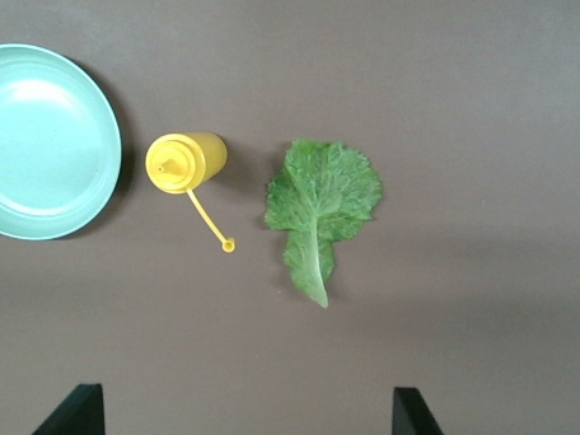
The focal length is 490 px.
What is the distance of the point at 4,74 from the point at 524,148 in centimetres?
54.6

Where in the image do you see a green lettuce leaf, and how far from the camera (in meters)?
(321, 199), 0.512 meters

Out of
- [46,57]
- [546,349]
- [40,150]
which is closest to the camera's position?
[46,57]

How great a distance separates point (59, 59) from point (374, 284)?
15.83 inches

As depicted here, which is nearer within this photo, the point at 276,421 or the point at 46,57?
the point at 46,57

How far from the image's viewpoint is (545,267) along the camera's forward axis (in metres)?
0.546

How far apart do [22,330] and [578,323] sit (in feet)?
2.102

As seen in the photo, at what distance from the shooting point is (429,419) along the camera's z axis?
0.421 ft

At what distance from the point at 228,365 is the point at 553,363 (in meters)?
0.379

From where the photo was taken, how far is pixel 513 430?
0.587m

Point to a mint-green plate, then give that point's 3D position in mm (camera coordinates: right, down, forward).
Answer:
(24, 141), at (-281, -80, 517)

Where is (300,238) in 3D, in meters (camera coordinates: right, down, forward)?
(0.011, 0.022, 0.519)

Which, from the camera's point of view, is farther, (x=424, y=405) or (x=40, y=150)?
(x=40, y=150)

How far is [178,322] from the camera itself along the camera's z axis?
22.19 inches

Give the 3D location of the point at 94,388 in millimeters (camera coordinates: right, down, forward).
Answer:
(-59, 52, 147)

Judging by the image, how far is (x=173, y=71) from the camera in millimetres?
507

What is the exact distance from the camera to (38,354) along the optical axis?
0.573 meters

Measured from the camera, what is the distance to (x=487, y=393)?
578 mm

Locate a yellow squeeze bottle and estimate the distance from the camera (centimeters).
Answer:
(185, 160), 37.5 centimeters

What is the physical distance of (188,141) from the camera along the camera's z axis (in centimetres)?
38.6
